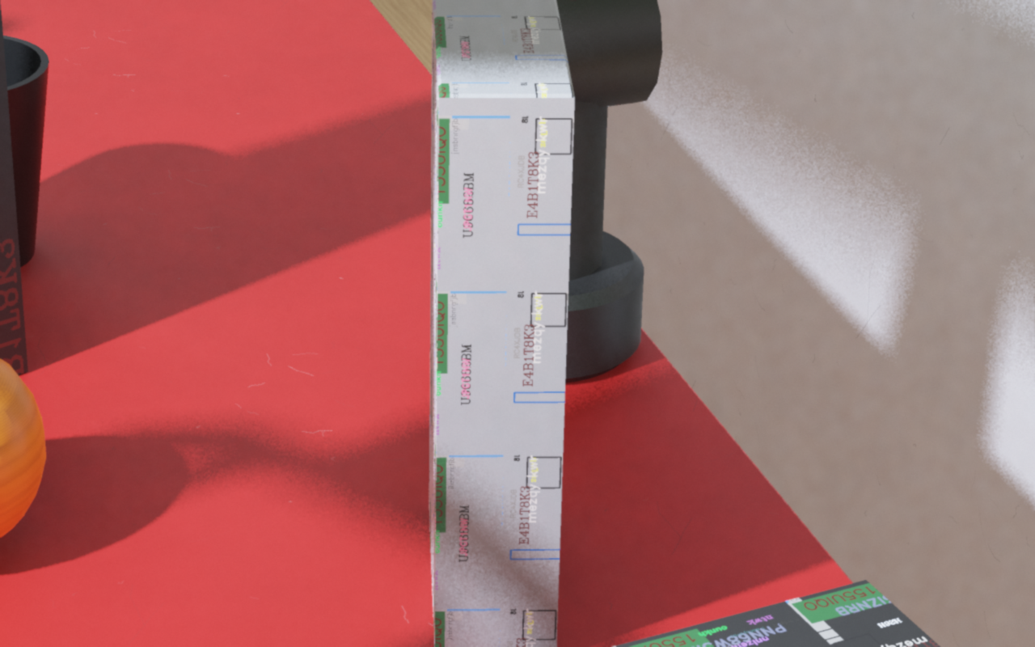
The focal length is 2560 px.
excess range of point [285, 122] relative to point [529, 507]:
0.394 m
measured distance point [610, 458] to point [374, 78]:
0.362 m
measured depth of point [610, 458]:
0.876 m
camera distance point [374, 78] minus point [578, 2]:
0.314 m
lens-to-point [81, 222] distance:
1.039 m
